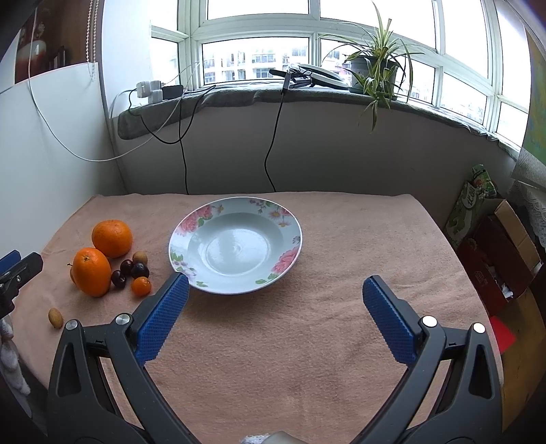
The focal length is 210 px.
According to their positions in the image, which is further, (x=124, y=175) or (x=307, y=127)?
(x=124, y=175)

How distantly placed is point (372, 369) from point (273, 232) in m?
0.222

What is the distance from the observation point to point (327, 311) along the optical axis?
0.692 feet

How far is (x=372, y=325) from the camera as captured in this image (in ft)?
0.621

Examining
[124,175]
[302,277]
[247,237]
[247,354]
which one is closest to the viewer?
[247,354]

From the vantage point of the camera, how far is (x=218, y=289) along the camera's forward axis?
208 mm

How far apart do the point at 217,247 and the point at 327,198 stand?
22.3 centimetres

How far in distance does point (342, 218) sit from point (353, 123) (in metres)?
0.264

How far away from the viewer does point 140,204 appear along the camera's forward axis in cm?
39.1

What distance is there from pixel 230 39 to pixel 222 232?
1.196 m

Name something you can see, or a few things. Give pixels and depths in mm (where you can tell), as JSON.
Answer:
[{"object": "brown longan", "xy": [55, 318]}, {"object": "potted plant", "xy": [372, 68], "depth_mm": 333}, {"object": "tiny kumquat", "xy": [141, 286], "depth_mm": 217}, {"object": "empty flowered white plate", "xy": [191, 222], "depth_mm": 303}]

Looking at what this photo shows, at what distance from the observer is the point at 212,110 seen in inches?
17.47

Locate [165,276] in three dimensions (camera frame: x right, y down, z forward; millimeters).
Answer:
(-149, 83, 252)

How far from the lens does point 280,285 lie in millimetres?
244

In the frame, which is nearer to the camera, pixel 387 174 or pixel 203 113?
pixel 203 113

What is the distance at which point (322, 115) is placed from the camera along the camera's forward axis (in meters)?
0.448

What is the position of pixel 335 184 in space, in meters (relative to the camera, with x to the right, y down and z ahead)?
(0.165, -0.084, 0.551)

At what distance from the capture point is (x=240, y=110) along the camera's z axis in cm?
44.6
